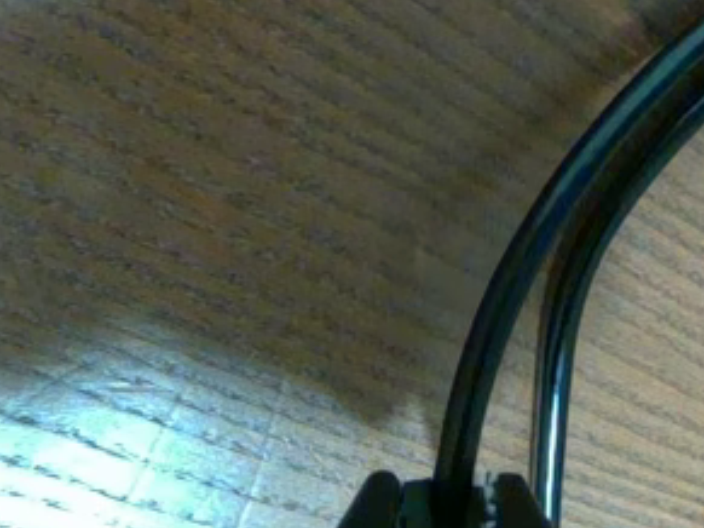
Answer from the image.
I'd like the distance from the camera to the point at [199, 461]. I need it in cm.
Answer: 10.4 centimeters or so.
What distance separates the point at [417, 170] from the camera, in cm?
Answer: 9.6 centimeters or so.
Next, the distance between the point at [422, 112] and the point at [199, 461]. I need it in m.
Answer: 0.052 meters or so.
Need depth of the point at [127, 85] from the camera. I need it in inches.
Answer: Maybe 3.3 inches.
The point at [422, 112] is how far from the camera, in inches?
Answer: 3.7 inches or so.
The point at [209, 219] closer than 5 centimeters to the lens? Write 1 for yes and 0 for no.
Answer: 0
